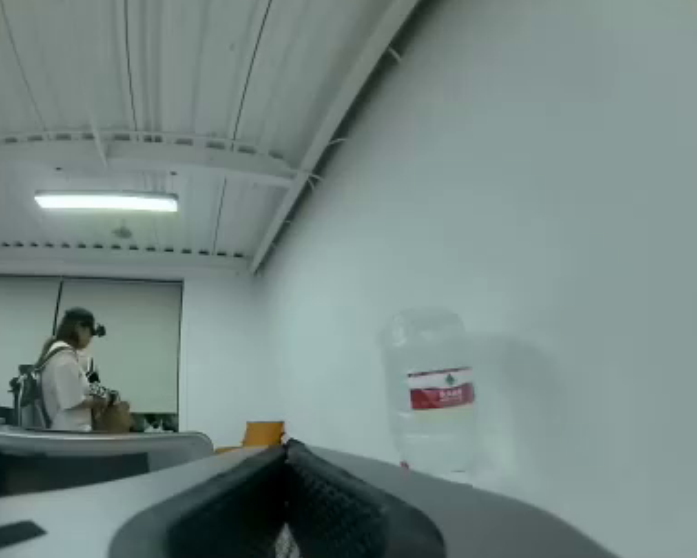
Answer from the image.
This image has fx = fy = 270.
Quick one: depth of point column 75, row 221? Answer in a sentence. The distance between the lens and point column 75, row 221 is 212.8 centimeters.
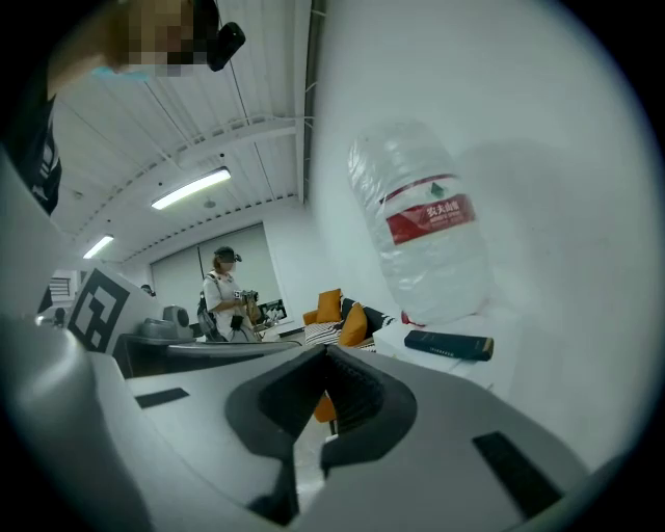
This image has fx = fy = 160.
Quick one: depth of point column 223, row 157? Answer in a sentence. The distance between the lens and point column 223, row 157 is 159.1 centimeters.
